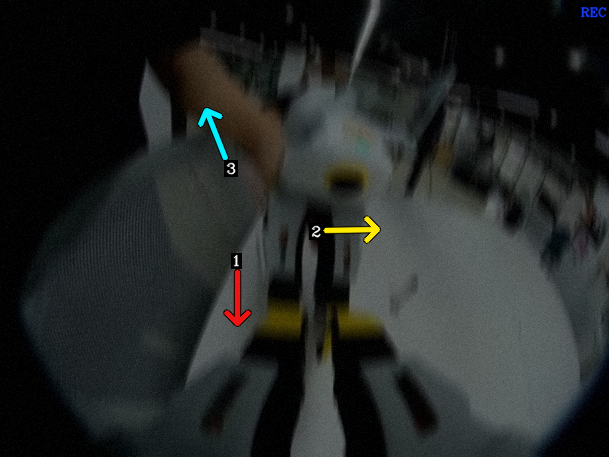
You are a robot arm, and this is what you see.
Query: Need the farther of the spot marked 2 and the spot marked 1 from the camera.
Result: the spot marked 2
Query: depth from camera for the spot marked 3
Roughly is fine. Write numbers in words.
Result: nineteen centimetres
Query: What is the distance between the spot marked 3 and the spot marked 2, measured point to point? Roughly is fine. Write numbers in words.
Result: thirty-seven centimetres
